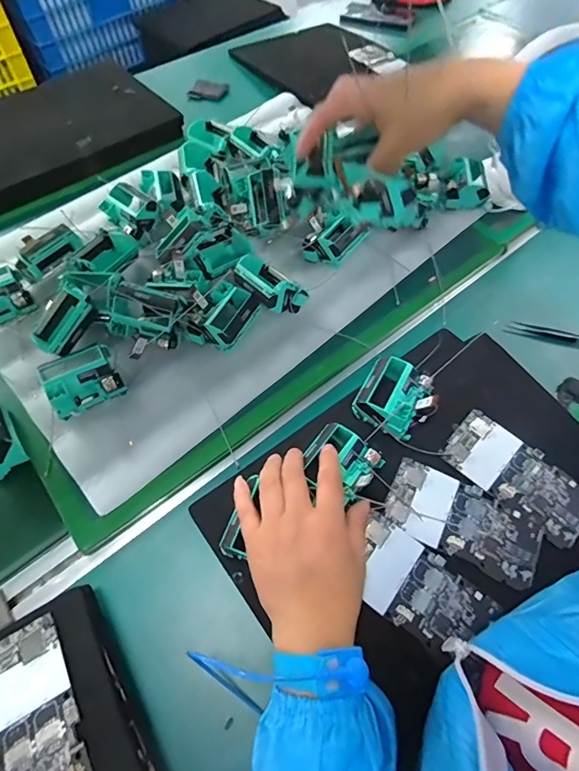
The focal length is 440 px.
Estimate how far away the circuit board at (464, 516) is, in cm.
39.0
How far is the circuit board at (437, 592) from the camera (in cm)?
36.2
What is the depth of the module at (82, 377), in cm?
44.9
